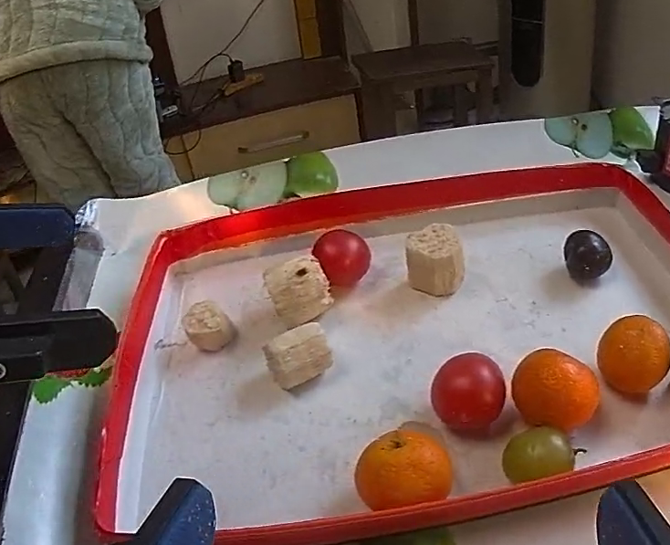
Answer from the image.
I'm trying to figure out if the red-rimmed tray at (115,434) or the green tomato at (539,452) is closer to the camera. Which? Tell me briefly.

Looks like the green tomato.

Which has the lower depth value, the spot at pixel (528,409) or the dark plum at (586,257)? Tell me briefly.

the spot at pixel (528,409)

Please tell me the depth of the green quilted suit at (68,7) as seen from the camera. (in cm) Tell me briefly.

91.6 centimetres, roughly.

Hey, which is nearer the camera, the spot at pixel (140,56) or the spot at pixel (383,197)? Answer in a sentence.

The spot at pixel (383,197) is the nearer one.

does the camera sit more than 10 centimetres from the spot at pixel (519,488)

Yes.

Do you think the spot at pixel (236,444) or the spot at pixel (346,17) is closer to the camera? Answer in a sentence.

The spot at pixel (236,444) is closest.

